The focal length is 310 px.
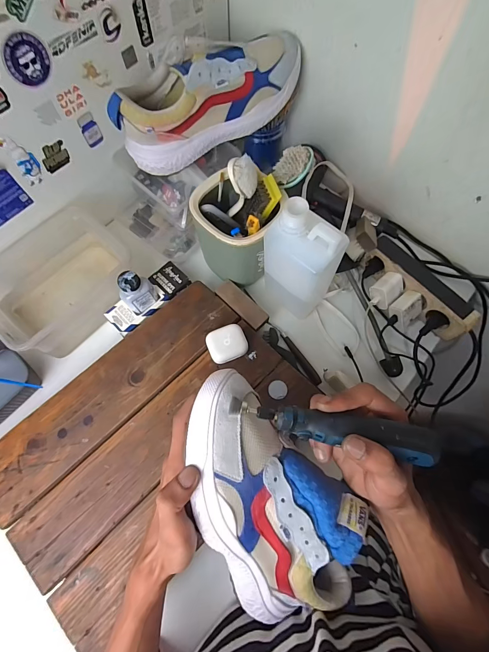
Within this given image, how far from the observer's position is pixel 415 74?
0.407m

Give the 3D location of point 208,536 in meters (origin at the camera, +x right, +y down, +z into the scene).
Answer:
(-0.031, 0.184, 0.272)

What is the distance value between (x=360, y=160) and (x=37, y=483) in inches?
27.86

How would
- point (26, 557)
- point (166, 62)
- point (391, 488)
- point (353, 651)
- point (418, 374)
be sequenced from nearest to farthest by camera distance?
point (391, 488)
point (353, 651)
point (26, 557)
point (166, 62)
point (418, 374)

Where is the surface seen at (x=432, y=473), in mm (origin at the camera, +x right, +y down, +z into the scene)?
(626, 489, 1032)

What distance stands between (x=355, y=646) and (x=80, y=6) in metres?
0.729

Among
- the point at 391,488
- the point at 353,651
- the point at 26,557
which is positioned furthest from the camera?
the point at 26,557

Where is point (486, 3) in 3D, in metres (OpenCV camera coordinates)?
(0.252, -0.335, 0.323)

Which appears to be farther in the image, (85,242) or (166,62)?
(85,242)

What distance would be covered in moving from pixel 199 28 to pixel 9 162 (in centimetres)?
35.6

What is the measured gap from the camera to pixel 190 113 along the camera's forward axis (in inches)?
16.98

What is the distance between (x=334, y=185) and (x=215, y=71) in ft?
0.981

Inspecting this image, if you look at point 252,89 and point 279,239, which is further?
point 252,89

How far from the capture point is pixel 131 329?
0.488 meters

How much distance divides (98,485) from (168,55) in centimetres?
58.6

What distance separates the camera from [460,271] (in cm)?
56.3

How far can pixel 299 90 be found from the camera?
0.529 metres

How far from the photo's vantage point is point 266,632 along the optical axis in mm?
332

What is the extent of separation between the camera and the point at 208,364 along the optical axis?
1.523ft

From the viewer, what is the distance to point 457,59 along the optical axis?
0.368m

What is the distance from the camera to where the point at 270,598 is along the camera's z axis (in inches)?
12.55

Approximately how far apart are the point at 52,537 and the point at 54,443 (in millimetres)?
112

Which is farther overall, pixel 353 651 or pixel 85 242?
pixel 85 242
